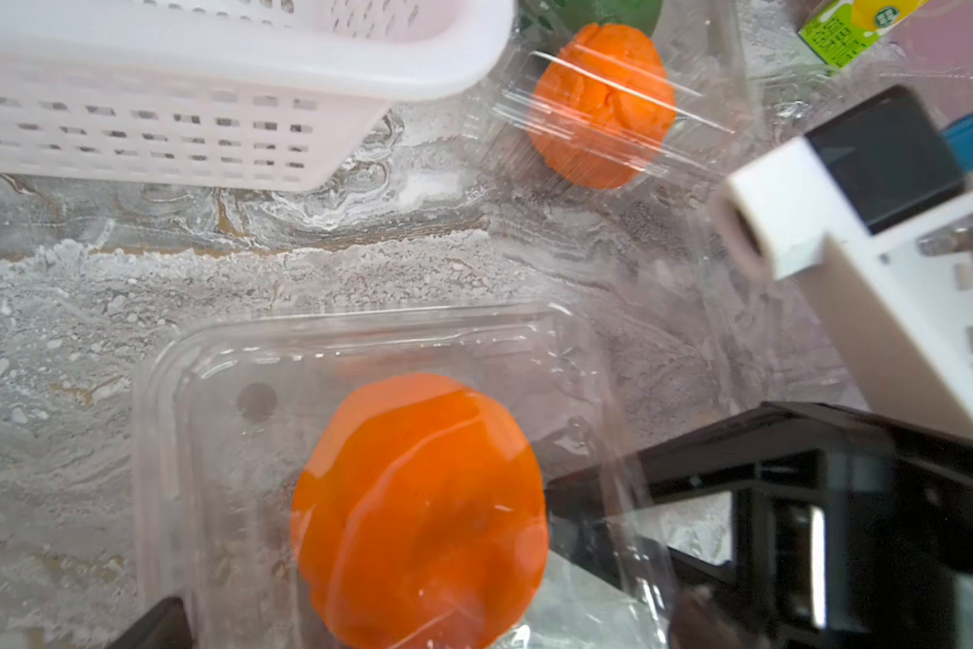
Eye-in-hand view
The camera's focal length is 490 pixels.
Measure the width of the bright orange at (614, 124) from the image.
6.2 cm.
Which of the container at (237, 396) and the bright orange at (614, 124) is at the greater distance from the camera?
The bright orange.
